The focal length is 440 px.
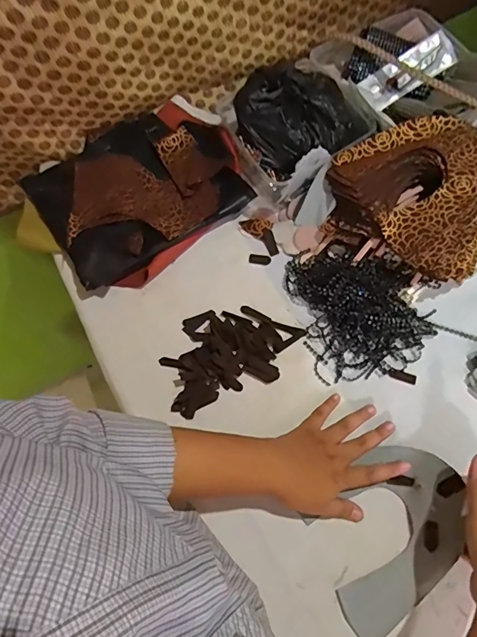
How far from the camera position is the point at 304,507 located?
1.385ft

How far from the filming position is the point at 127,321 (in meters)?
0.530

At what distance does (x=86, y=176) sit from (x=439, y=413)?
521 mm

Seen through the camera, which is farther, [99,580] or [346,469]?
[346,469]

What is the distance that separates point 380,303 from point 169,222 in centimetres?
27.2

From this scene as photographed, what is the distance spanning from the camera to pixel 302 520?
43.7 cm

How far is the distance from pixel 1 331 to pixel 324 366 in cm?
77.6

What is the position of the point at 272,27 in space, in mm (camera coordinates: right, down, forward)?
(48, -406, 610)

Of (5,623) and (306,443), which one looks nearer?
(5,623)

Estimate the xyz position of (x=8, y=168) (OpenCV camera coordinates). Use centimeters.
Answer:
(-33.8, -22.0, 64.1)

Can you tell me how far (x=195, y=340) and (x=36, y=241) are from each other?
0.853ft

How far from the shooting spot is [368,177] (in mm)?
502

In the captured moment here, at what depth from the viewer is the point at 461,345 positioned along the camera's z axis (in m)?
0.506

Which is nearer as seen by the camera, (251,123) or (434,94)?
(251,123)

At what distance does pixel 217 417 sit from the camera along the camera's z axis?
0.481m

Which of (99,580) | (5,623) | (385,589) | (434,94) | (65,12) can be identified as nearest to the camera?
(5,623)

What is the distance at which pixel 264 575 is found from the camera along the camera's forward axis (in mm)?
415

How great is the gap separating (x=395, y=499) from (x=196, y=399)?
0.754 ft

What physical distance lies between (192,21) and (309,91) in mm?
174

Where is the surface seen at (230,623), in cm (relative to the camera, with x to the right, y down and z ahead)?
(-0.5, 16.8, 24.1)

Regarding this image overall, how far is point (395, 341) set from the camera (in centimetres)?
50.3

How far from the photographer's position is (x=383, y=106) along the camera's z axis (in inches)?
23.80

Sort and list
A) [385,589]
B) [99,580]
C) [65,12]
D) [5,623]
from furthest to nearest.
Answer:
[65,12] → [385,589] → [99,580] → [5,623]
